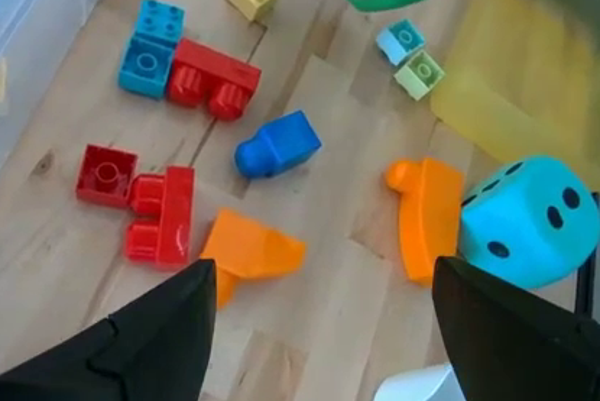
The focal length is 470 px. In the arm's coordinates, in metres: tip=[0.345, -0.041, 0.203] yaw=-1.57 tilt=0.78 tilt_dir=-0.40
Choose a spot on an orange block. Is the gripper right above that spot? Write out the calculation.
Orange block: pixel (428, 183)
Going straight down, the gripper lands at: (182, 335)
Error right in the image ≈ 0.180 m
Error up in the image ≈ 0.118 m
Image right, in the arm's axes = (cos(yaw), sin(yaw)) = (cos(-1.57), sin(-1.57)) = (0.001, -1.000)
Image up, in the arm's axes = (-sin(yaw), cos(yaw)) = (1.000, 0.001)
Move = error right × image right + error up × image up = 0.180 × (0.001, -1.000) + 0.118 × (1.000, 0.001) = (0.118, -0.180) m
Goal = tip + move = (0.345, -0.041) + (0.118, -0.180) = (0.463, -0.221) m
Length of the move = √(0.118² + (-0.180)²) = 0.215 m
Lined up (within 0.02 m)? 0.215 ≥ 0.02, so no
